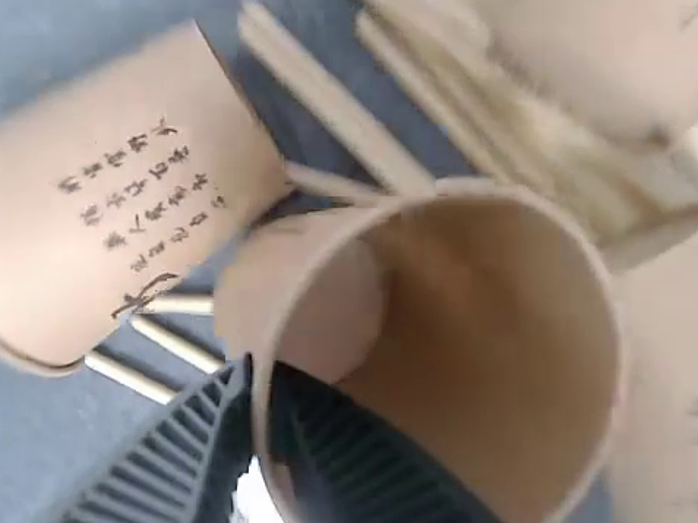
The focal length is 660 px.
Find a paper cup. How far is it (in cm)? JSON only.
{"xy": [78, 208], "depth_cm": 15.8}
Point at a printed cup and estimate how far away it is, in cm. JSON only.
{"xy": [692, 465], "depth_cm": 15.7}
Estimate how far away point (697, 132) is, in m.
0.202
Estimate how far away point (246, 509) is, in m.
0.238
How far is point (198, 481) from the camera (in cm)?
9.4
